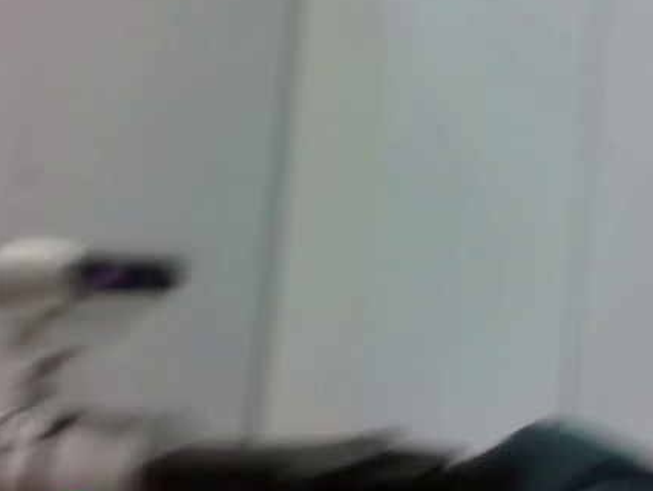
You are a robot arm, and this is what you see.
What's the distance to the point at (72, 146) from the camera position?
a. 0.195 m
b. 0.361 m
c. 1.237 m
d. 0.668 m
c

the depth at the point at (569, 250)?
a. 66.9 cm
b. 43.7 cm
a

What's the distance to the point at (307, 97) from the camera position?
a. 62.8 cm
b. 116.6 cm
b

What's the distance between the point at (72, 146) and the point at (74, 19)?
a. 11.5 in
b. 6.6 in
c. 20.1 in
b

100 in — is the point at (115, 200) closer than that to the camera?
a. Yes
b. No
a

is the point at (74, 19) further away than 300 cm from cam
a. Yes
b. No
b

